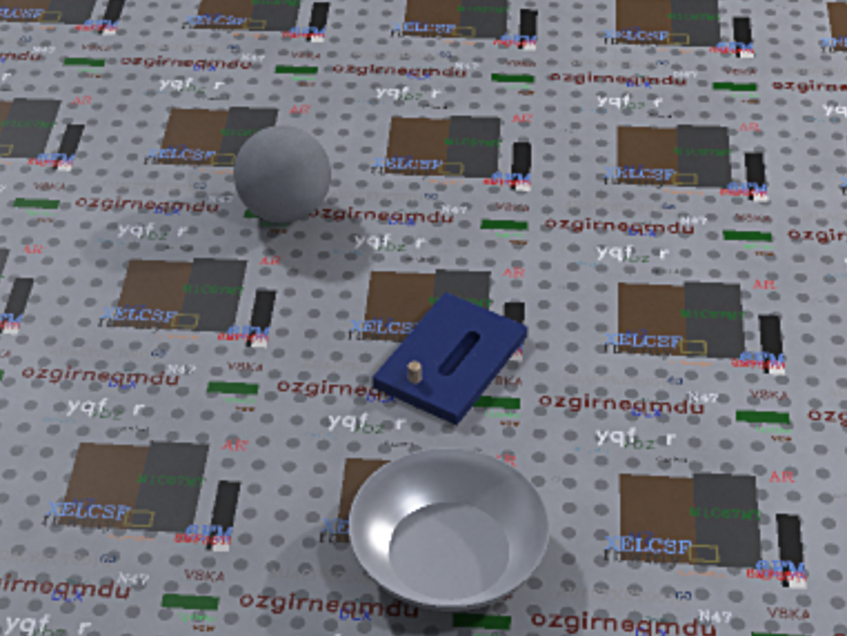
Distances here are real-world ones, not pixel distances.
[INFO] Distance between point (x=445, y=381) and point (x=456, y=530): 11.3 cm
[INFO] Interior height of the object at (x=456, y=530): 2.4 cm
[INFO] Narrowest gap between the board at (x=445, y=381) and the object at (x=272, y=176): 11.2 cm
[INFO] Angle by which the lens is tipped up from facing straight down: 45°
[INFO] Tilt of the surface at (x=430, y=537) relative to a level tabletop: 0°
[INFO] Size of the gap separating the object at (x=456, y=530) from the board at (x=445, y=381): 4.5 cm
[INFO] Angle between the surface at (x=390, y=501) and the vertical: 49°
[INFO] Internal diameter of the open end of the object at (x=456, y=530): 11.1 cm
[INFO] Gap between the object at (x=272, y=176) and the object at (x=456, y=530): 22.7 cm
